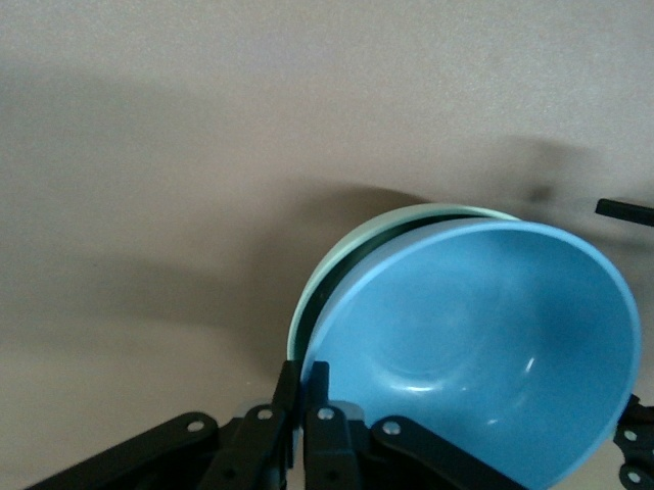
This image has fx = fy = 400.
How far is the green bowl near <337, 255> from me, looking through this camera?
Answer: 159 millimetres.
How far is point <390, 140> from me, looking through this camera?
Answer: 198 millimetres.
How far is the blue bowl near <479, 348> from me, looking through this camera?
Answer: 191 millimetres.
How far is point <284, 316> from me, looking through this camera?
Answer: 230 millimetres.
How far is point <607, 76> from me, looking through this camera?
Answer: 194 millimetres.
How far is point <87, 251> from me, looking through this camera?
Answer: 206 millimetres.
